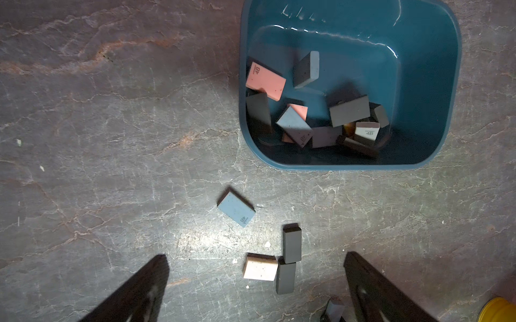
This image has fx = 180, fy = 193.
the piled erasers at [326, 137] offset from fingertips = right 0.09 m, up 0.01 m, forward 0.16 m
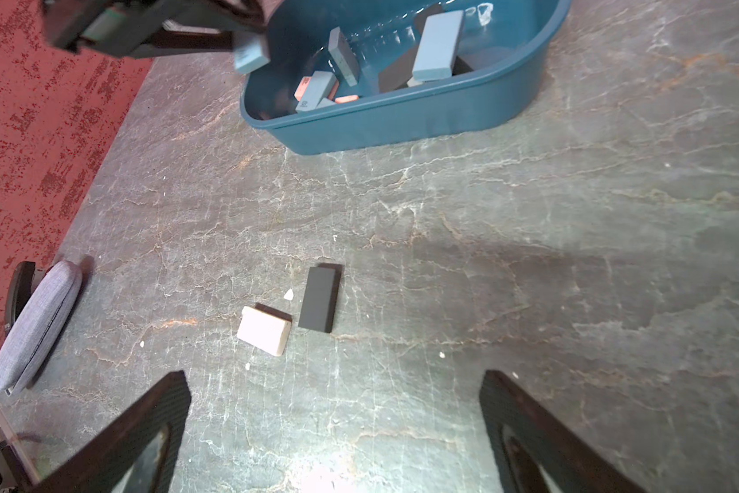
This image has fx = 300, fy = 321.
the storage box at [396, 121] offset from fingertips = right 0.04 m, up 0.05 m, forward 0.16 m
